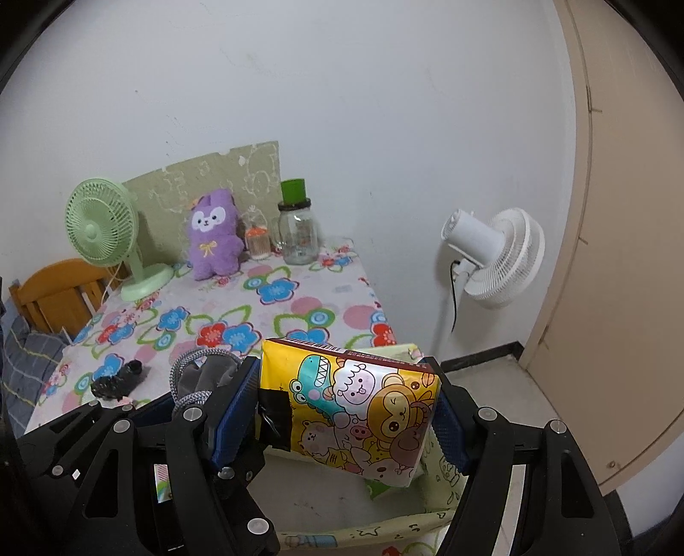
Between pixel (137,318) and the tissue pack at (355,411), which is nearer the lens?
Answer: The tissue pack at (355,411).
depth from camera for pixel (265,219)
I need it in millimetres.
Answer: 665 millimetres.
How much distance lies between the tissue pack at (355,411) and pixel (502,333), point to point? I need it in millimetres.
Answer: 1248 millimetres.
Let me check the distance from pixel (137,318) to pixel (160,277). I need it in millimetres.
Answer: 153 millimetres.
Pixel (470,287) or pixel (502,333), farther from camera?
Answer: Pixel (502,333).
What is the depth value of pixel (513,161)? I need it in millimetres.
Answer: 638 millimetres.
